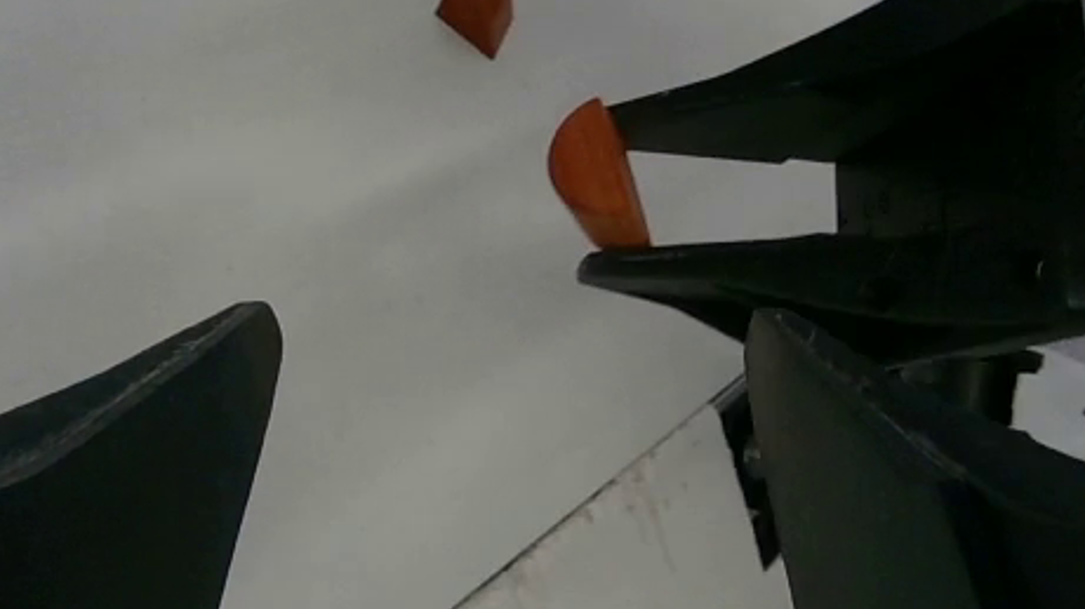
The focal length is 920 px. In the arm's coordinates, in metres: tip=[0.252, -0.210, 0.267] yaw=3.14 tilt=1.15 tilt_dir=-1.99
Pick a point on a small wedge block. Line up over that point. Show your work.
Small wedge block: at (476, 10)
Where the gripper would land: (75, 316)
Offset right in the picture ≈ 0.167 m
Offset up in the picture ≈ 0.146 m
Picture right, in the arm's axes = (cos(yaw), sin(yaw)) = (cos(3.14), sin(3.14)) = (-1.000, 0.002)
Picture up, in the arm's axes = (-sin(yaw), cos(yaw)) = (-0.002, -1.000)
Move = offset right * picture right + offset up * picture up = 0.167 * (-1.000, 0.002) + 0.146 * (-0.002, -1.000) = (-0.167, -0.146) m
New position = tip + move = (0.252, -0.210) + (-0.167, -0.146) = (0.085, -0.356) m
Length of the move = sqrt((-0.167)^2 + (-0.146)^2) = 0.222 m
Lined up before the move (within 0.02 m)? 0.222 >= 0.02, so no
